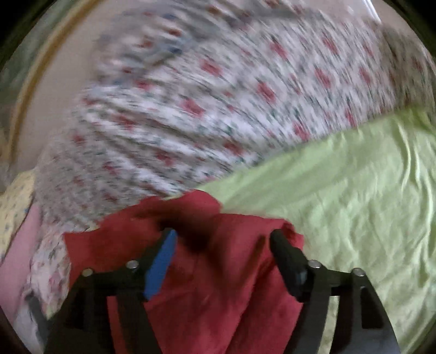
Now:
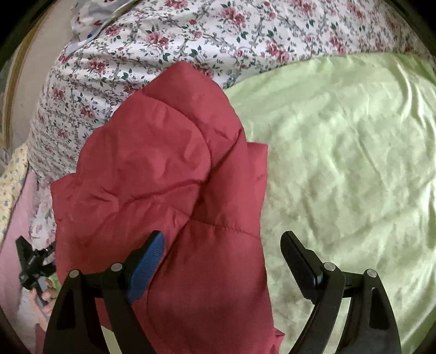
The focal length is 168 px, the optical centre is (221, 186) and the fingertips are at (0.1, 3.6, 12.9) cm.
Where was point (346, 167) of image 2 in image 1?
[360, 245]
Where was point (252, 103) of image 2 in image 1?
[283, 187]
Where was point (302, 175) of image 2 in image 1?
[328, 256]
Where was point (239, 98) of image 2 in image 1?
[269, 180]
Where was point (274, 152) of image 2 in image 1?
[307, 238]
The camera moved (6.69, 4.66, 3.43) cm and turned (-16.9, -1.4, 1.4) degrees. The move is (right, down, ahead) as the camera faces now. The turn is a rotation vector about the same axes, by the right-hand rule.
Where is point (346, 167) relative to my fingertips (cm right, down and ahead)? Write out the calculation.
Match in image 1: (360, 245)
Lens distortion: too large to triangulate
Depth by eye ≈ 13.6 cm
Right of the camera ≈ 12.9 cm
Down from the camera ≈ -2.0 cm
Offset = (right, down, depth) − fingertips = (12.9, -2.0, 13.6) − (0.1, 3.6, 12.9) = (12.8, -5.6, 0.7) cm
If I closed now, would that point be between the fingertips? no
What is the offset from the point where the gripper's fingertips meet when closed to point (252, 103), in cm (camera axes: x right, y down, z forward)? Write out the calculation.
Match in image 1: (283, 187)
Lens distortion: significant, but it mostly cancels in the depth
Without the rotation = (283, 187) rotated by (16.9, 1.4, -1.4) degrees = (290, 134)
Disparity in x = 290 − 252 = 38 px
Pixels from centre = 290 − 221 = 69 px
Depth = (focal length × move right − pixels from centre × move ahead) / disparity = (168 × 6.69 − 69 × 3.43) / 38 = (1123.92 − 236.67) / 38 = 887.25 / 38 = 23.3 cm
Right of the camera ≈ 4.9 cm
Down from the camera ≈ -12.9 cm
Offset = (right, down, depth) − fingertips = (4.9, -12.9, 23.3) − (0.1, 3.6, 12.9) = (4.8, -16.5, 10.4) cm
If I closed now, would that point be between the fingertips? no
